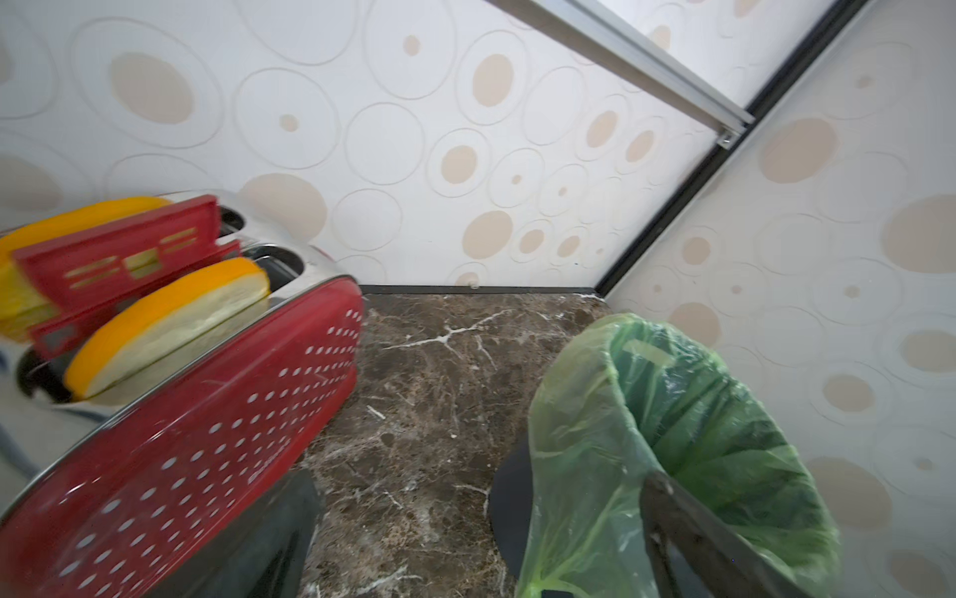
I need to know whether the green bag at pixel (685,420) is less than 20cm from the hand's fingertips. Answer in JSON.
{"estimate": false}
